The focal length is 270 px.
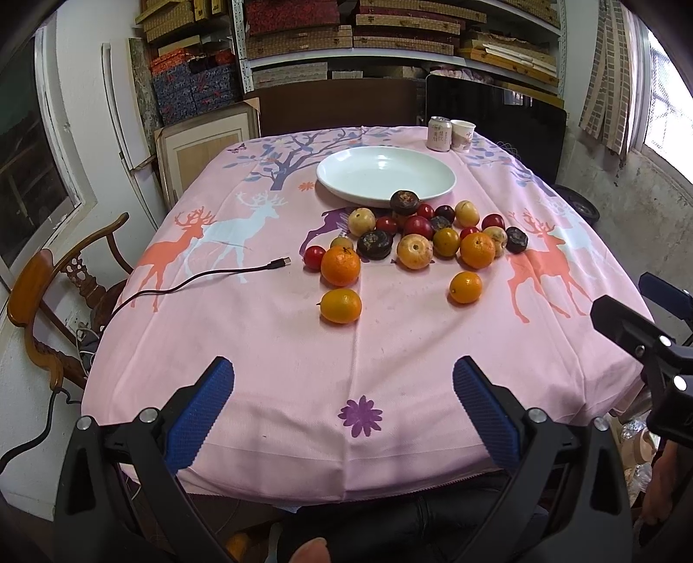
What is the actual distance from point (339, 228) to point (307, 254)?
95 mm

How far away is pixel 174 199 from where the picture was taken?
1307 millimetres

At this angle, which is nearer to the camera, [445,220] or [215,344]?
[215,344]

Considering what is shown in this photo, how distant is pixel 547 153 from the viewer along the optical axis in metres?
1.132

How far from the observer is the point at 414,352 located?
9.46 inches

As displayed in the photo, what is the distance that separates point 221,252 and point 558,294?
18.83 inches

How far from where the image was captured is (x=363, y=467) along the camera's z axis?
17.0cm

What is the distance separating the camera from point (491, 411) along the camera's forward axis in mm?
73

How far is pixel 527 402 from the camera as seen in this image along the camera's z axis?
184 mm

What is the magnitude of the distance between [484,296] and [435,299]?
6.2cm

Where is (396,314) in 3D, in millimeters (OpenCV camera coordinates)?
(56, 31, 277)

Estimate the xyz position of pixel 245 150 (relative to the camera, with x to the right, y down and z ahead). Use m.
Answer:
(-0.287, -0.398, 0.681)

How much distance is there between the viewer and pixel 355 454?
0.175 m

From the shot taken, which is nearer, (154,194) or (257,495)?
(257,495)

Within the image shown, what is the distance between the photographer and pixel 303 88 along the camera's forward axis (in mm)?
1071

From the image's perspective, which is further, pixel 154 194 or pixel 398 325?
pixel 154 194

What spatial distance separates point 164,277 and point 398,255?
323 mm

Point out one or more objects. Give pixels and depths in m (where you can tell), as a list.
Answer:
- wooden chair [30,289]
- drink can [439,134]: 0.583 m
- paper cup [462,135]: 0.582 m
- black USB cable [276,264]
- empty white plate [386,174]: 0.497 m
